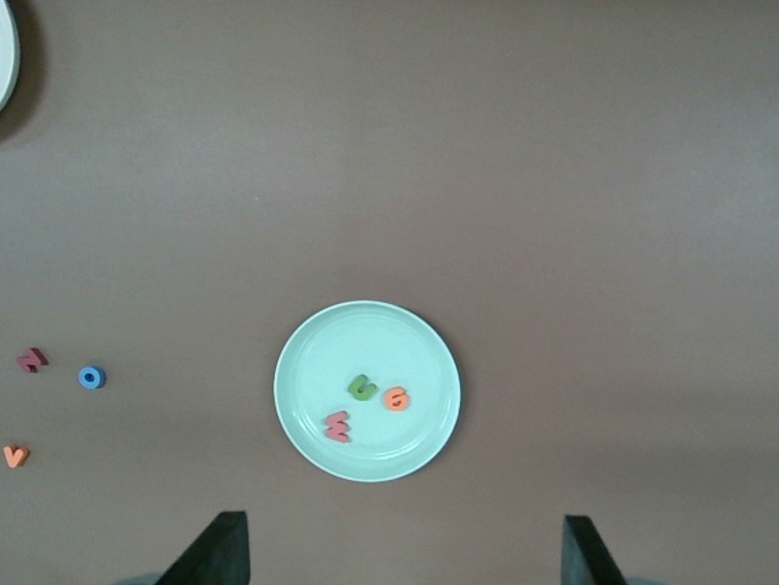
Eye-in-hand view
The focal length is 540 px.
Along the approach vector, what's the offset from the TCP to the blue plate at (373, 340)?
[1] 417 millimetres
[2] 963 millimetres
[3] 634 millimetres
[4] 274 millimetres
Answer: [1] 417 millimetres
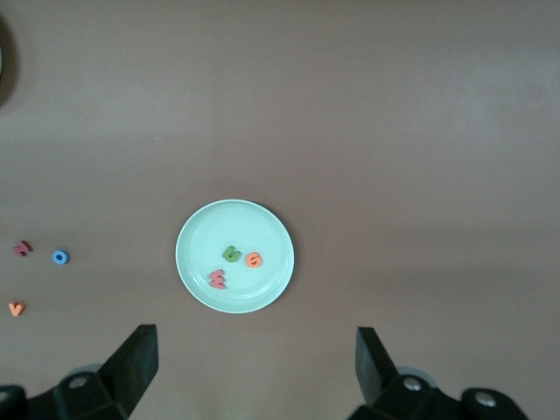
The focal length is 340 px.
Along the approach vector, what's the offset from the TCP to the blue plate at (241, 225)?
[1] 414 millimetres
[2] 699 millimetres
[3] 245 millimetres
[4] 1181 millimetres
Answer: [1] 414 millimetres
